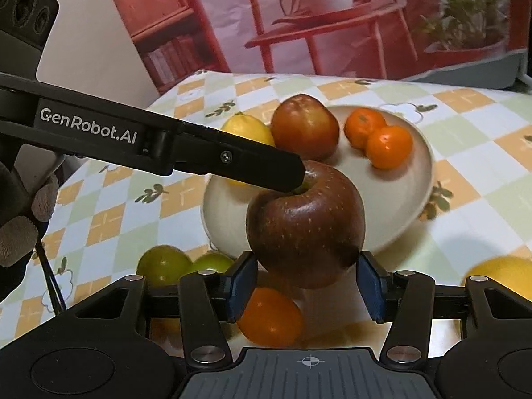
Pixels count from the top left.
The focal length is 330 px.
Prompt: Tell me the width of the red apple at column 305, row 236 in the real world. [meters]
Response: 0.052 m

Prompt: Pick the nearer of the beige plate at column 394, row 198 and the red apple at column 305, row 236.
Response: The red apple

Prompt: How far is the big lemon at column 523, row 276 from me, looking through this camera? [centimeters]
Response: 13.1 cm

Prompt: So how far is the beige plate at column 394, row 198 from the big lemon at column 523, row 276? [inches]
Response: 5.4 in

